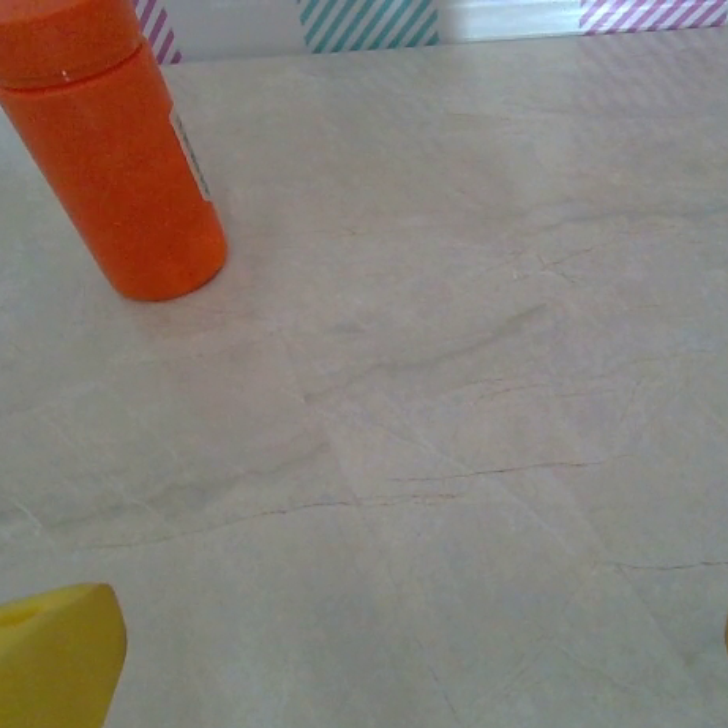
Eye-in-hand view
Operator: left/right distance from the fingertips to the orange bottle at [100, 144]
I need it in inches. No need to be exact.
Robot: Left: 4 in.
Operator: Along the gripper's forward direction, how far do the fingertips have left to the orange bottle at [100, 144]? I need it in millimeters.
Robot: 150 mm.
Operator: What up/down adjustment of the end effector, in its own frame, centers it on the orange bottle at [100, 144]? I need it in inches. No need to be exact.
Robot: Up: 2 in.
